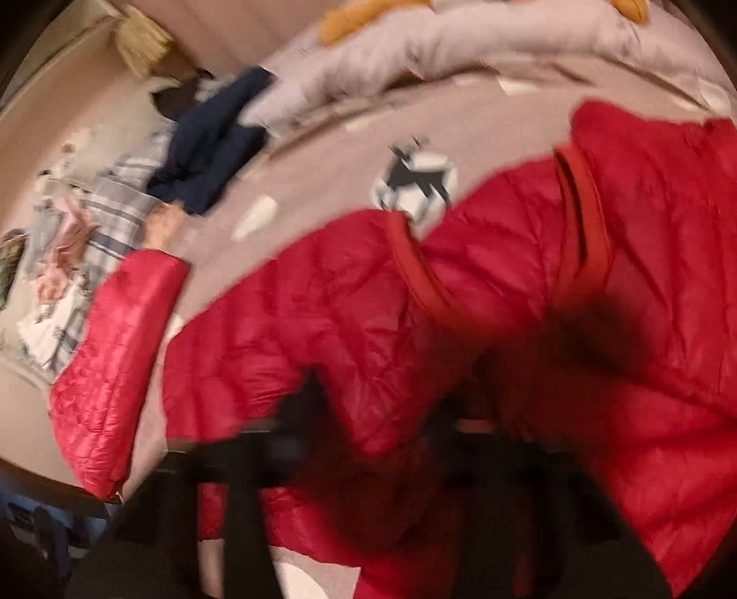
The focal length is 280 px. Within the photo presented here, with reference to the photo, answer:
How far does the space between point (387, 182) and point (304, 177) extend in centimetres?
11.2

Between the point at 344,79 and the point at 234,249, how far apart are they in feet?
0.903

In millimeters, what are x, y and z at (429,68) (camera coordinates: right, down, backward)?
(67, -262, -232)

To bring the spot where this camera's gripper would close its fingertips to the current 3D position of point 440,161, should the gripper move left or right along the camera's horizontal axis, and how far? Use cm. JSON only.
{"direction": "right", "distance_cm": 5.2}

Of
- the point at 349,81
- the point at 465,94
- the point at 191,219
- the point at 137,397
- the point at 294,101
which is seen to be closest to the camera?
the point at 465,94

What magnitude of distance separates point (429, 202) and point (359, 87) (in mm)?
255

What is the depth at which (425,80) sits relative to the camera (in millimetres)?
242

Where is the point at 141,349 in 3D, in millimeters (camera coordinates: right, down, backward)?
(-269, 57, -250)

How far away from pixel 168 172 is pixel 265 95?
0.237 meters

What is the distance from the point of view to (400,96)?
0.255 m

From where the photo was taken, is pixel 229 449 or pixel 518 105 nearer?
pixel 229 449

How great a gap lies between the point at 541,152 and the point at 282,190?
0.837ft

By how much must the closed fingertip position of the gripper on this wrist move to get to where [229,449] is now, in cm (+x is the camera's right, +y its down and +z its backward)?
(-4.1, 0.5, 6.4)

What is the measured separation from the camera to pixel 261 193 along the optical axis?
0.309 meters

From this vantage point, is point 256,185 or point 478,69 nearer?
point 478,69

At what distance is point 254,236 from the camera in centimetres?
27.2

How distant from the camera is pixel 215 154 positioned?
0.386 metres

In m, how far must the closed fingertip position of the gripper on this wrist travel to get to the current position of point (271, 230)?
0.193

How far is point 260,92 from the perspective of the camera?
40.5 centimetres

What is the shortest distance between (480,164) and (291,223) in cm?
16.9

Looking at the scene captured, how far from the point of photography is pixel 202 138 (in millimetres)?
376

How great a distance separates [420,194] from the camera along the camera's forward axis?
18.7cm

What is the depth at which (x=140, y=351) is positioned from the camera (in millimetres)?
248

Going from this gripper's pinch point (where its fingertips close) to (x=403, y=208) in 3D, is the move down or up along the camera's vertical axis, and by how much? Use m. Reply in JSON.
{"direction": "up", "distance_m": 0.101}

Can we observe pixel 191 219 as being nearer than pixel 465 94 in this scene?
No

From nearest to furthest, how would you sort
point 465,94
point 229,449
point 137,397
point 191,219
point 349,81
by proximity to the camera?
1. point 229,449
2. point 465,94
3. point 137,397
4. point 349,81
5. point 191,219

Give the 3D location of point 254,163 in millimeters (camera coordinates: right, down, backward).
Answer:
(-176, -210, -368)
